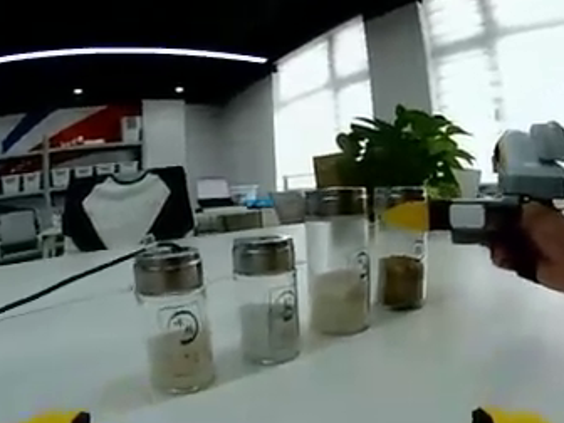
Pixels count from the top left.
To crop away whatever lies beyond the seasoning bottle at (264, 259), on the side opposite the plant, which edge of the image would you trim, right or left? left
Suppose this picture is shown in a mirrored, selfie-style preview. Does the plant appear on the right or left side of the seasoning bottle at (264, 259)? left
When painting this scene from back to front, would the seasoning bottle at (264, 259) be painted before the plant? no
With view-space z negative in front of the camera, would the plant or the seasoning bottle at (264, 259) have a z of smaller magnitude? Answer the seasoning bottle at (264, 259) or the plant. the seasoning bottle
